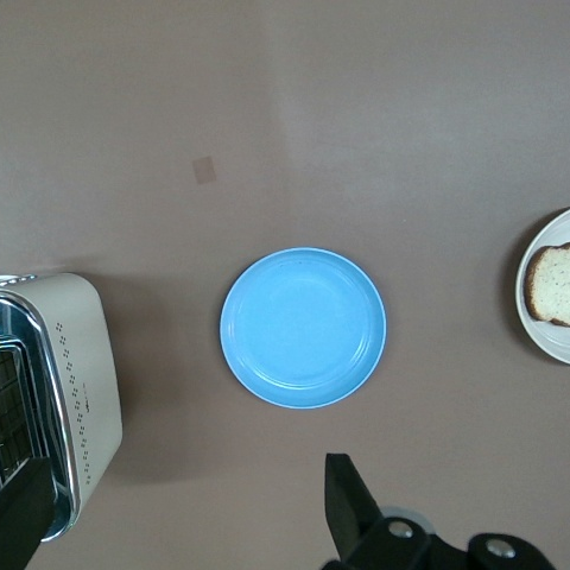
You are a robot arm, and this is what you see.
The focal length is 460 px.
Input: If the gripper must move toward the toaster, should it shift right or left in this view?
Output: Left
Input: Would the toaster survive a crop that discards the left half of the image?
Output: No
